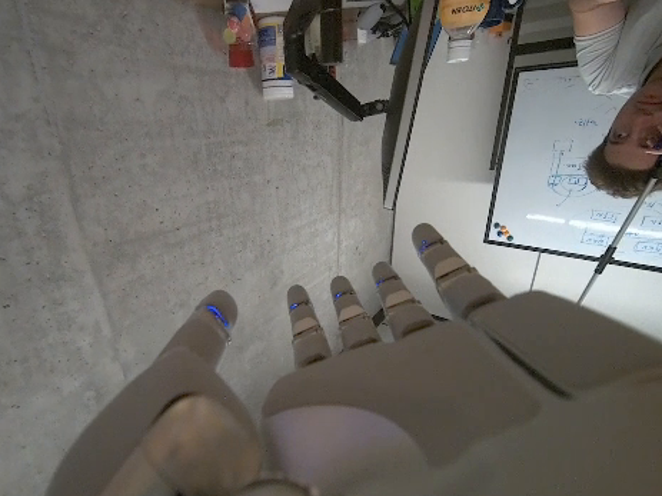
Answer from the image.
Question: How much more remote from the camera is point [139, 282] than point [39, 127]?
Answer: 0.7 ft

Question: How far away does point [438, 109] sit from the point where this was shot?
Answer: 6.8 ft

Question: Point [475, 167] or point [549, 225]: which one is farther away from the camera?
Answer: Point [475, 167]

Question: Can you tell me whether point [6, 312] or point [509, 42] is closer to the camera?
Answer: Point [6, 312]

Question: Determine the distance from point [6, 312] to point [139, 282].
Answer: 0.9 ft

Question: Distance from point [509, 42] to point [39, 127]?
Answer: 6.6 ft

